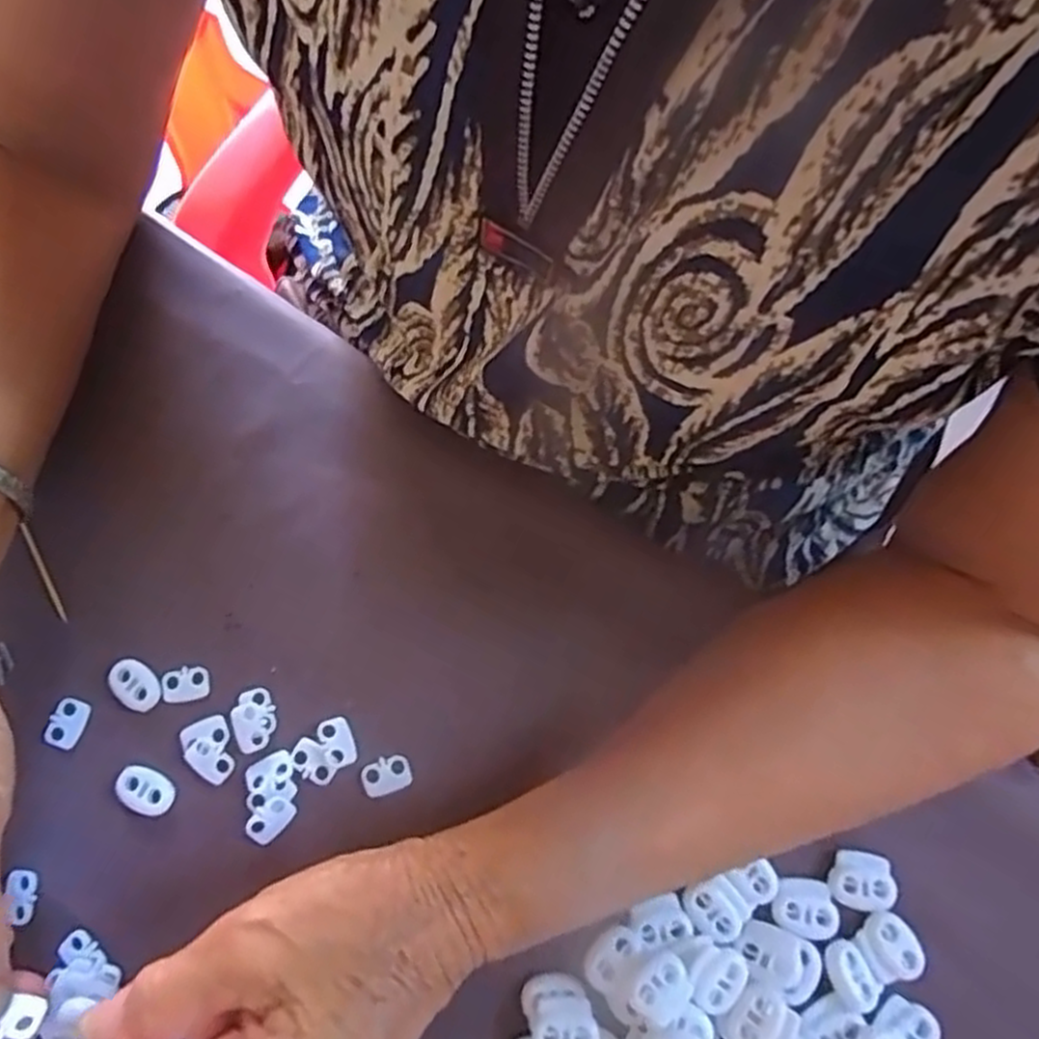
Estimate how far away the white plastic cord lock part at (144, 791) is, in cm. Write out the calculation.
Edges: (114, 791), (176, 791)
Physical size ≈ 2.3 cm
Apparent size = 176 - 114 = 62 px
Focal length ≈ 760 px
Distance from the camera = focal length × physical size / apparent size = 760 × 2.3 / 62 = 28.2 cm
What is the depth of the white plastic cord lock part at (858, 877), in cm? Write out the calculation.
Edges: (827, 884), (896, 884)
Physical size ≈ 2.5 cm
Apparent size = 896 - 827 = 69 px
Distance from the camera = focal length × physical size / apparent size = 760 × 2.5 / 69 = 27.5 cm
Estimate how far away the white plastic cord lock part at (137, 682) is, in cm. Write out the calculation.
Edges: (115, 663), (154, 707)
Physical size ≈ 2.3 cm
Apparent size = √((154 - 115)² + (707 - 663)²) = 59 px
Distance from the camera = focal length × physical size / apparent size = 760 × 2.3 / 59 = 29.6 cm
